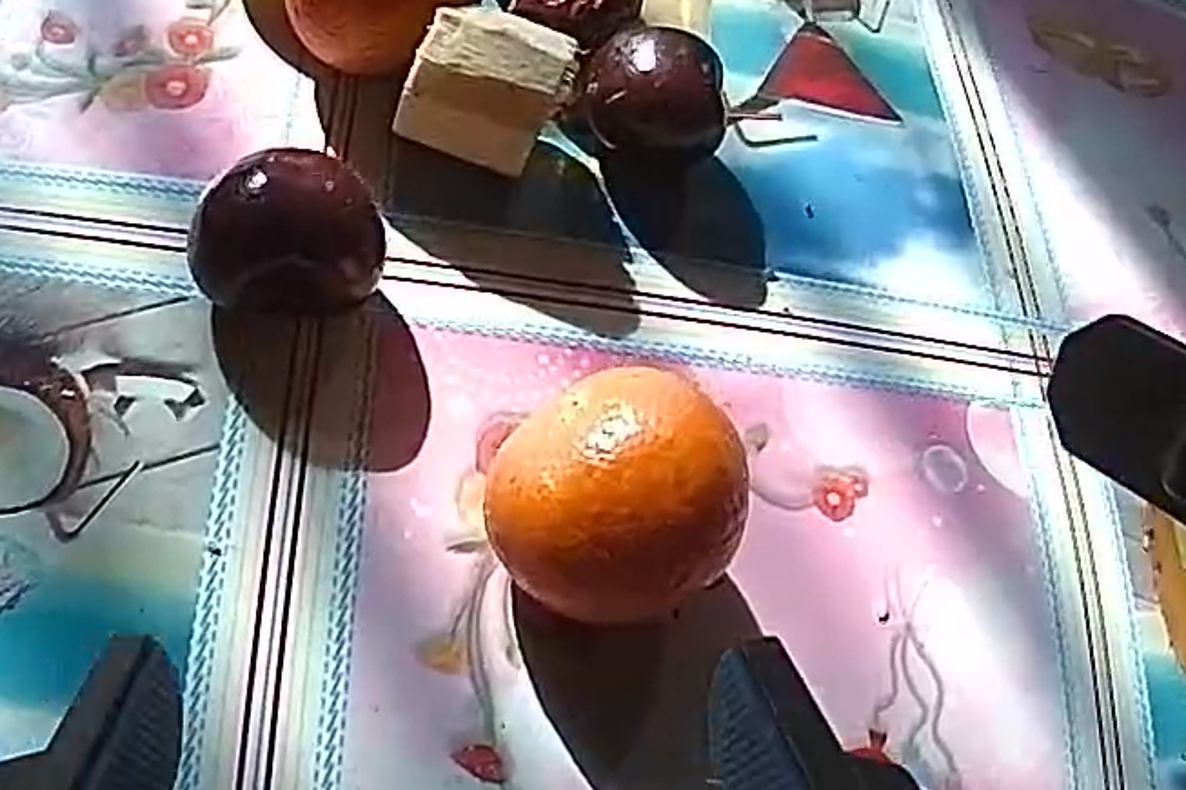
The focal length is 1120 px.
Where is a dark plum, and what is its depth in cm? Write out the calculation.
Location: (291, 231)
Edges: (189, 230), (382, 230)
Apparent span = 382 − 189 = 193 px
True span ≈ 3.0 cm
Distance from the camera = focal length × true span ÷ apparent span = 1120 × 3.0 ÷ 193 = 17.4 cm
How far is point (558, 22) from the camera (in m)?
0.208
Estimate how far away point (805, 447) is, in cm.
18.6
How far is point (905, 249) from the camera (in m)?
0.214
